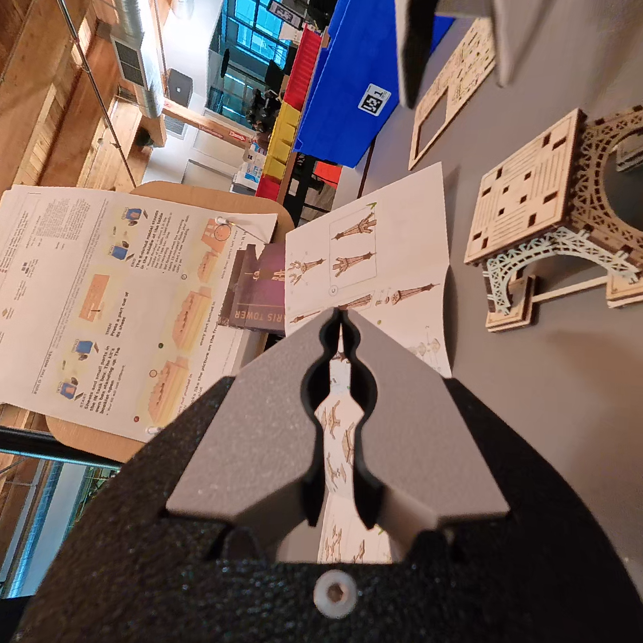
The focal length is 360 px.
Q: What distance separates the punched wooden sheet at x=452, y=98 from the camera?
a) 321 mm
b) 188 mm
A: a) 321 mm
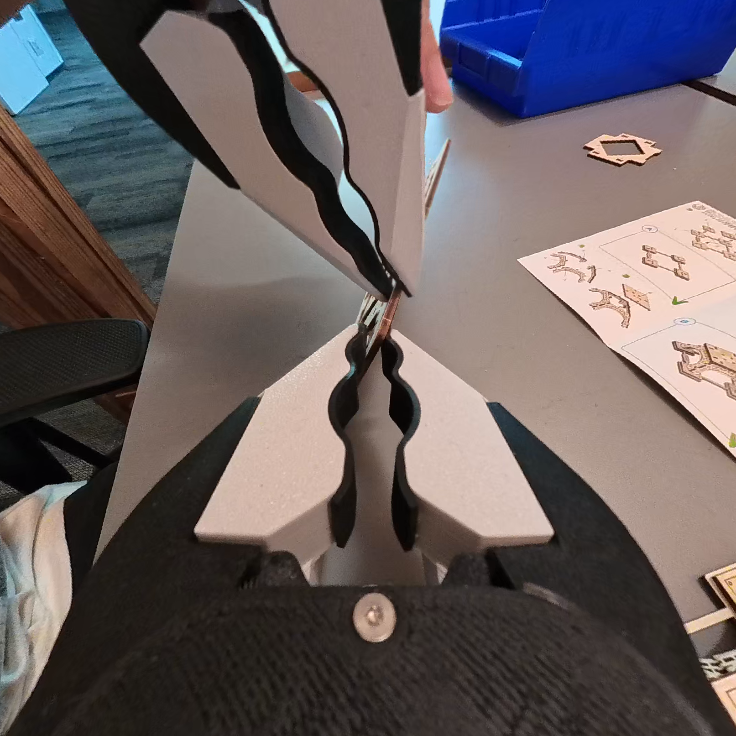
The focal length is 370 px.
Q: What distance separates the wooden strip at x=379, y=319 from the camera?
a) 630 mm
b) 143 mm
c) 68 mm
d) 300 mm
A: b) 143 mm
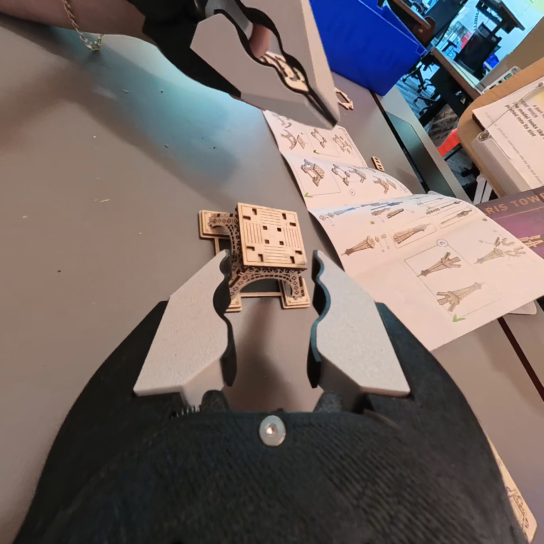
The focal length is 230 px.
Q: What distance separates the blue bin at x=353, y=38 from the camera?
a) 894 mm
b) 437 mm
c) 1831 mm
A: b) 437 mm
